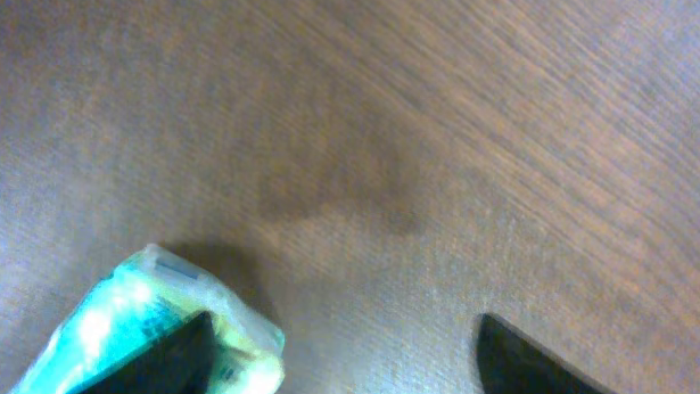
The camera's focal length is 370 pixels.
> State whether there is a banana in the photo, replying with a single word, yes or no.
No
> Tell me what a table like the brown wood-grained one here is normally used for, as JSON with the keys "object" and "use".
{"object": "table", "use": "putting things on"}
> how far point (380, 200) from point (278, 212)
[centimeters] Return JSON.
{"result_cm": 3}
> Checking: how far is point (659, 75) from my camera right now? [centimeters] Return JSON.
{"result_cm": 14}
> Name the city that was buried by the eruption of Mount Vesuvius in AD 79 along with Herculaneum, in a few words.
The Roman city of Pompeii
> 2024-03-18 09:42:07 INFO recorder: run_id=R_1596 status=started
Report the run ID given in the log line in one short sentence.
The run ID is R_1596.
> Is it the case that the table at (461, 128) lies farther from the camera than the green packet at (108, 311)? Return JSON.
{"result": true}
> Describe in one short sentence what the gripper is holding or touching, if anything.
One finger overlaps the teal and white item at the lower left, but nothing is clearly held between the fingers.
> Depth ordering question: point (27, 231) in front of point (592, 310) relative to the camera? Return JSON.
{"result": true}
